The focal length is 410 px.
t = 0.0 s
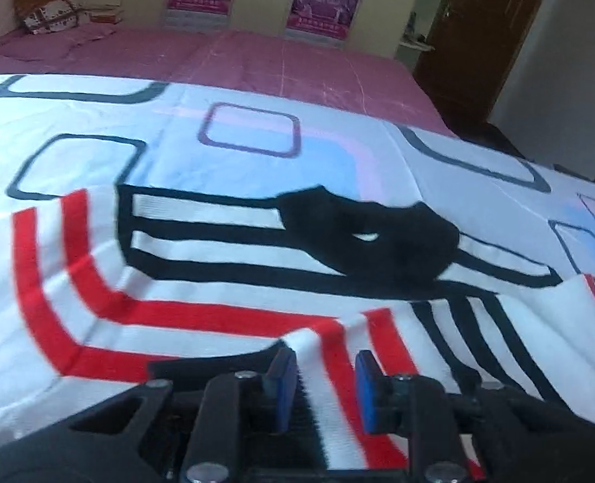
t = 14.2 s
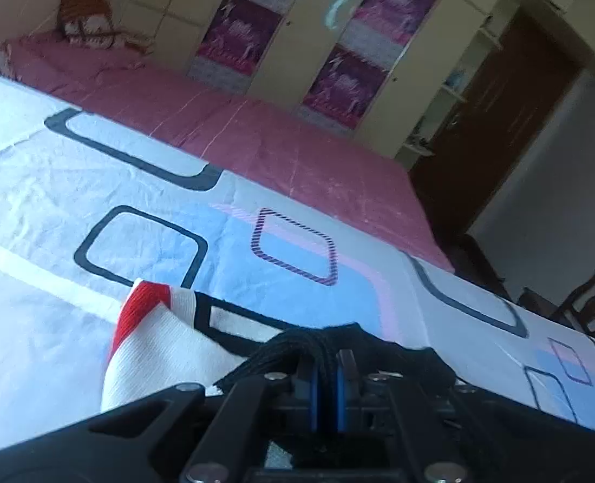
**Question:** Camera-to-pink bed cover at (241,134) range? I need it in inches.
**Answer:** 51.8 in

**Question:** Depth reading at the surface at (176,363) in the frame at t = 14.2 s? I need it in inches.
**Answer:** 9.3 in

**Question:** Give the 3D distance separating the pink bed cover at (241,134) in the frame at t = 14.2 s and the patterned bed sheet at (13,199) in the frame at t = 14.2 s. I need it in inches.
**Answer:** 42.5 in

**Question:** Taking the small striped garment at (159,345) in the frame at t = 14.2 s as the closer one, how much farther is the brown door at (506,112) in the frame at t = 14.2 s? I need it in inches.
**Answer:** 99.2 in

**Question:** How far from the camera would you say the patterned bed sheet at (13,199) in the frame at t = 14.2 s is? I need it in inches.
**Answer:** 11.3 in

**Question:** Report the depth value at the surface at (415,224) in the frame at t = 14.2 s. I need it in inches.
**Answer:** 55.3 in

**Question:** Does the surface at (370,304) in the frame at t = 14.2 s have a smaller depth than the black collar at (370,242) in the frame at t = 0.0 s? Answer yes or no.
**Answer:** no

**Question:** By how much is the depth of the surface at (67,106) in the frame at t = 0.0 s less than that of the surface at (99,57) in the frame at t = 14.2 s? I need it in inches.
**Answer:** 40.8 in

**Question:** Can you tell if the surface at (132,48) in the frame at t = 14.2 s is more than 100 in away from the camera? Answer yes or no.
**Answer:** no

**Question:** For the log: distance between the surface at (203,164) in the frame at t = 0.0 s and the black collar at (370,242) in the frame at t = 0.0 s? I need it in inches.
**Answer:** 6.1 in

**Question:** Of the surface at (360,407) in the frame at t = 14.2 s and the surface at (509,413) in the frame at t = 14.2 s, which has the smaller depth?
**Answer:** the surface at (509,413) in the frame at t = 14.2 s

